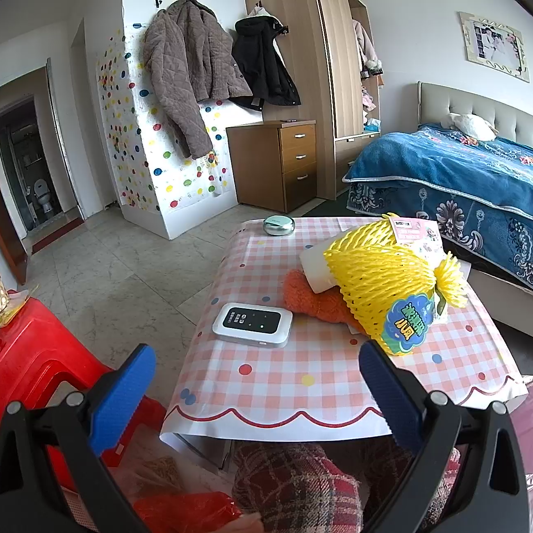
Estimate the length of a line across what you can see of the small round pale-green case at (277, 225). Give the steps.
Actual size ≈ 6.8 cm
Opposite edges: (262, 225), (295, 225)
Size in pixels = 295 - 262 = 33 px
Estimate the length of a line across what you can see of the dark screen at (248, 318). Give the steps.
Actual size ≈ 6.9 cm
Opposite edges: (226, 316), (278, 323)
Size in pixels = √((278 - 226)² + (323 - 316)²) = 52 px
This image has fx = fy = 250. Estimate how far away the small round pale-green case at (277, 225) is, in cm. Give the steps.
Distance from the camera = focal length × actual size / size in pixels = 250 × 6.8 / 33 = 51.5 cm
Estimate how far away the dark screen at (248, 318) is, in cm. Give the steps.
Distance from the camera = focal length × actual size / size in pixels = 250 × 6.9 / 52 = 33.2 cm
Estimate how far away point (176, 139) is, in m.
1.266
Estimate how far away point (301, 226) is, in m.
0.545
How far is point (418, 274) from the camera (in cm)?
22.2
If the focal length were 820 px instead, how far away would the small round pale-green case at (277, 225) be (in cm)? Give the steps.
Distance from the camera = focal length × actual size / size in pixels = 820 × 6.8 / 33 = 169.0 cm
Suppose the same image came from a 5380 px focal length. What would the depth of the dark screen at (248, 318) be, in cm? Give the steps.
Distance from the camera = focal length × actual size / size in pixels = 5380 × 6.9 / 52 = 713.9 cm
